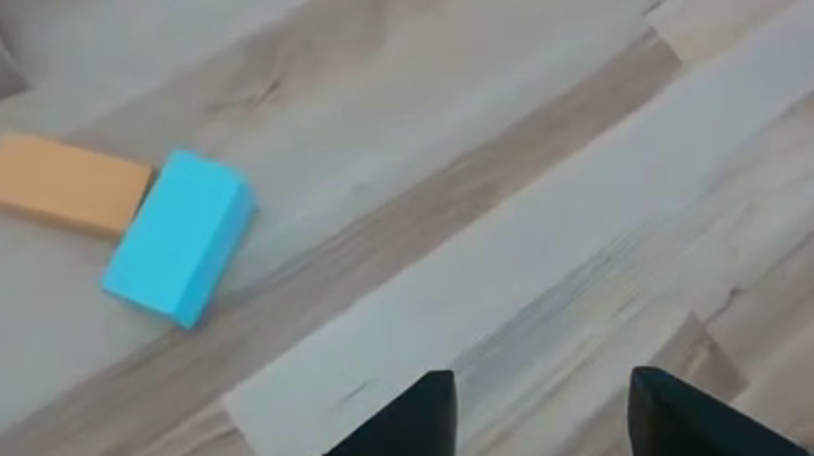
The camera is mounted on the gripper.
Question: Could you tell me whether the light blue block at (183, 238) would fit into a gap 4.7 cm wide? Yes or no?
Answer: Yes

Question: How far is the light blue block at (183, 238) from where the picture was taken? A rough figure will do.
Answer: About 26 cm

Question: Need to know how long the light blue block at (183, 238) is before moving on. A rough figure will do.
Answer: About 6 cm

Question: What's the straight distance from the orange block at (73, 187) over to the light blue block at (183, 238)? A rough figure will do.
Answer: About 5 cm

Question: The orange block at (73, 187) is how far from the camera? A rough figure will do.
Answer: About 27 cm

